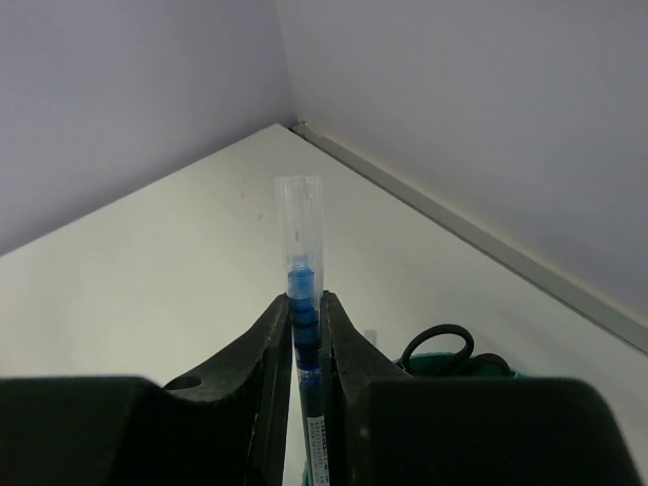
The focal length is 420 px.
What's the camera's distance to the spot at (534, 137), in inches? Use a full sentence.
In camera coordinates, the spot at (534, 137) has a depth of 14.1 in.
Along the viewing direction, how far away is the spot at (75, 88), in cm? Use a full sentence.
Measured from the camera, the spot at (75, 88) is 50.5 cm away.
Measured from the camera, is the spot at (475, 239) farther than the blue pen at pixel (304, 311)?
Yes.
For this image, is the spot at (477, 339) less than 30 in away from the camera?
Yes.
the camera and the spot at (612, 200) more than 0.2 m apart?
Yes.
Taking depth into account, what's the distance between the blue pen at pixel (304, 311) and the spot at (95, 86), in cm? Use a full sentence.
The spot at (95, 86) lies at a distance from the blue pen at pixel (304, 311) of about 52.0 cm.
